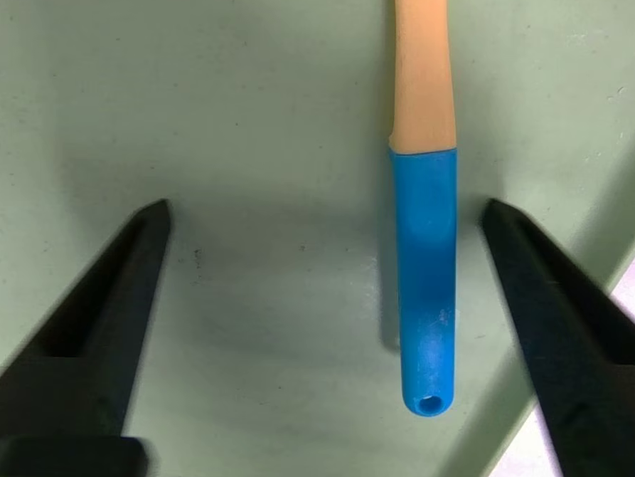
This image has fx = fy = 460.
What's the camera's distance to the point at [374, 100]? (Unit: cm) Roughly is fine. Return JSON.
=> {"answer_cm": 11}
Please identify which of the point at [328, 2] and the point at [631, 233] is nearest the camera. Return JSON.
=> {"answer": "point at [328, 2]"}
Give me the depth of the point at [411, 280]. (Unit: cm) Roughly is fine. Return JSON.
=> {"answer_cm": 12}
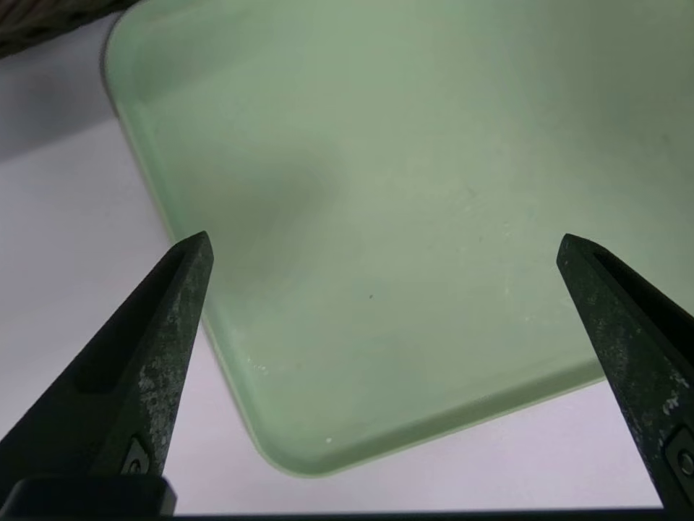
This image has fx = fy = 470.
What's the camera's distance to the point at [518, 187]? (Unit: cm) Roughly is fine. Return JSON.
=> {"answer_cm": 26}
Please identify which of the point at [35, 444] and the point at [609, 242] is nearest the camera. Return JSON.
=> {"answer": "point at [35, 444]"}
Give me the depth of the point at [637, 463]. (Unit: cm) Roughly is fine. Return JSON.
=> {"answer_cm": 28}
